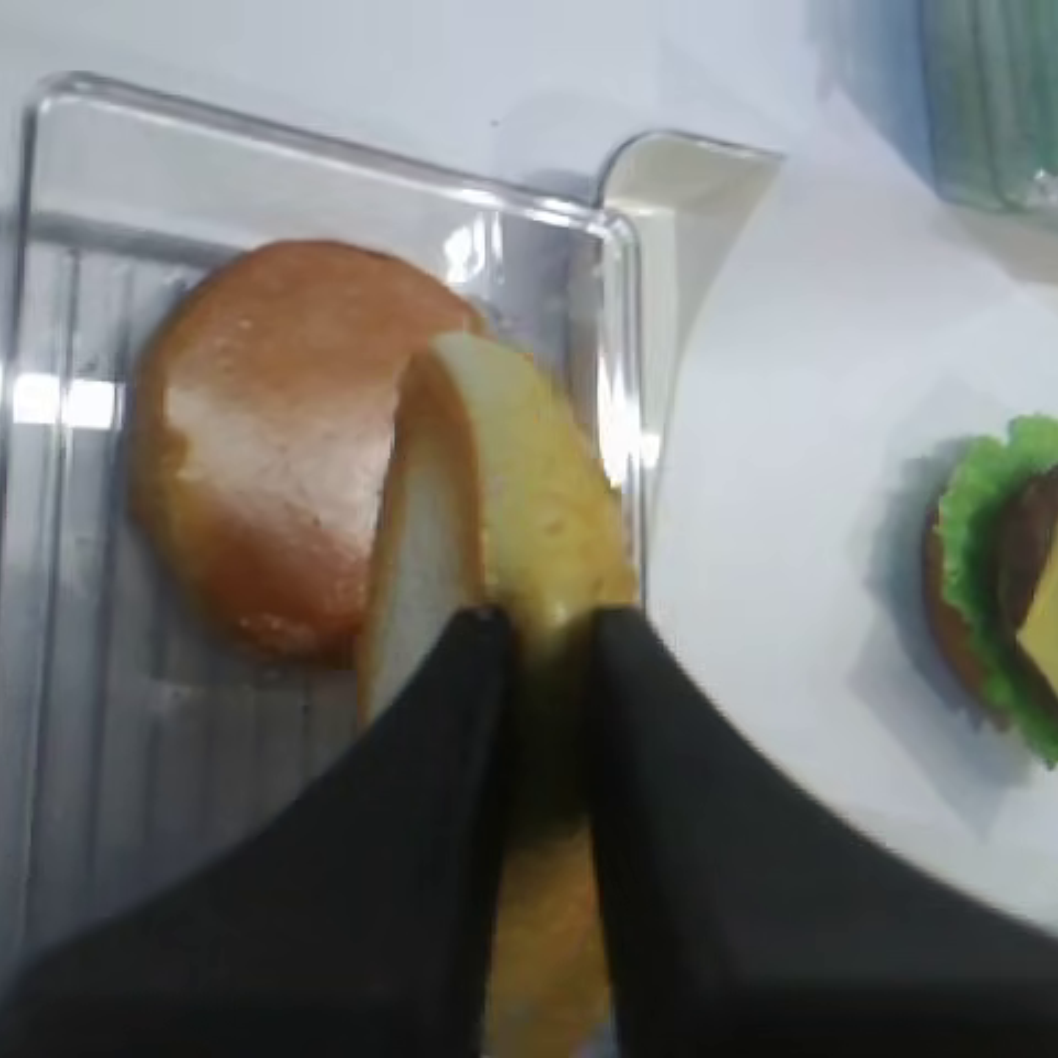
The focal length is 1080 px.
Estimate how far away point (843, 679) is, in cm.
33.9
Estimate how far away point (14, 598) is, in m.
0.220
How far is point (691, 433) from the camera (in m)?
0.319
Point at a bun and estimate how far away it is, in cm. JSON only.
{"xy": [265, 384], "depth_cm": 22.5}
